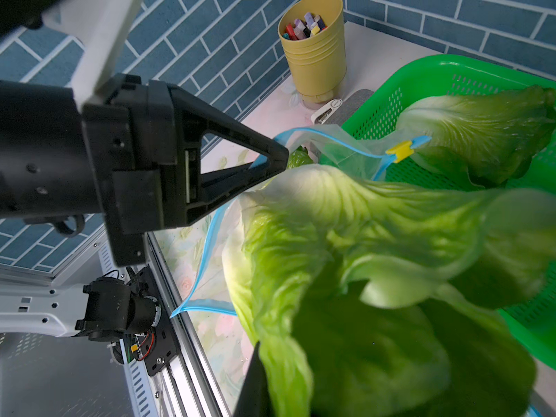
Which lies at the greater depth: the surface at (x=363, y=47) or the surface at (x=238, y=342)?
the surface at (x=363, y=47)
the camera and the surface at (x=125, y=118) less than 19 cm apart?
yep
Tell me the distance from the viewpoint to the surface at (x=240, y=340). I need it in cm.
39.4 cm
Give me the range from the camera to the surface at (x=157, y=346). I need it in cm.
42.2 cm
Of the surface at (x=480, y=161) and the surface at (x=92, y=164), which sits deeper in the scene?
the surface at (x=480, y=161)
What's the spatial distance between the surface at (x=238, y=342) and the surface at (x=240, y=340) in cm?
0.5 cm
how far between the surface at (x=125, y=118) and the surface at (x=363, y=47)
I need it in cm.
64.8 cm
